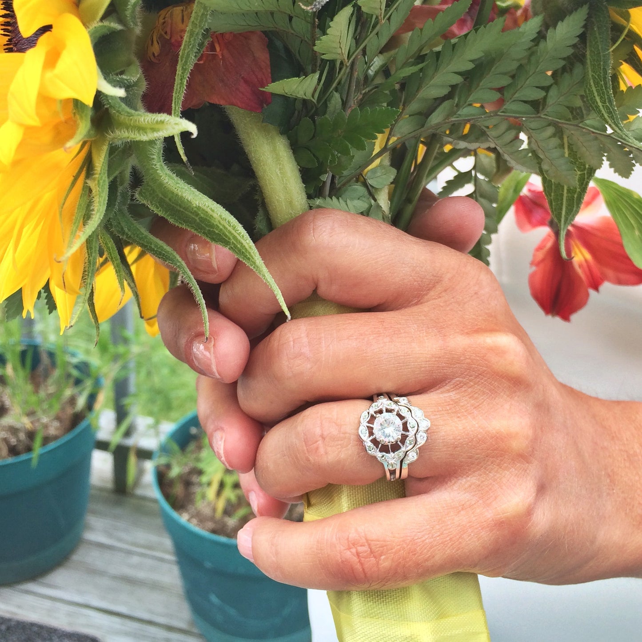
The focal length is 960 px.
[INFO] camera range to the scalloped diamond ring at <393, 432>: 23.6 cm.
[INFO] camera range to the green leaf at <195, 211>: 20.7 cm.
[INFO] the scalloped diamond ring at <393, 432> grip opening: 2.2 cm.
